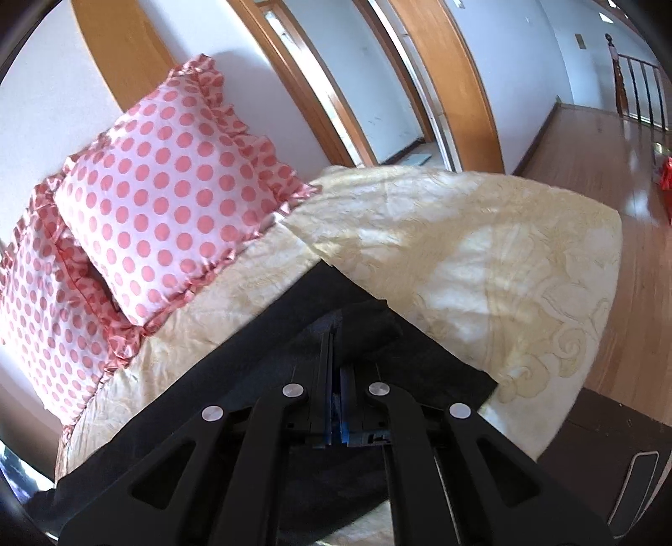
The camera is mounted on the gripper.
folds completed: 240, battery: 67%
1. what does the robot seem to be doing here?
it seems to be handling or folding a black piece of fabric on the bed.
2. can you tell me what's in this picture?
a gripper is reaching over a black cloth on a bed with a cream patterned cover, with two pink polka dot pillows on the left and a wooden-floored hallway in the background.
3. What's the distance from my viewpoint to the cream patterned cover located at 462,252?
7.4 inches.
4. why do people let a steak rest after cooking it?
resting helps the meat hold on to its juices when you cut it.
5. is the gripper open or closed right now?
it looks closed or nearly closed, with the fingers close together.
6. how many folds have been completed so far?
240 folds
